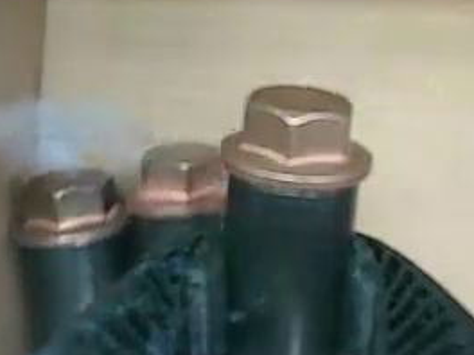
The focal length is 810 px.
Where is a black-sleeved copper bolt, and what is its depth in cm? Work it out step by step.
Location: (69, 214)
Endpoints: (19, 263), (118, 245)
Size in the image = √((118 − 19)² + (263 − 245)²) = 101 px
Physical size ≈ 1.7 cm
Depth = focal length × physical size ÷ size in the image = 810 × 1.7 ÷ 101 = 13.6 cm
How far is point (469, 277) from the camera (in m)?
0.158
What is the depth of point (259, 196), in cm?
11.2
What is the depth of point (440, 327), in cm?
10.4
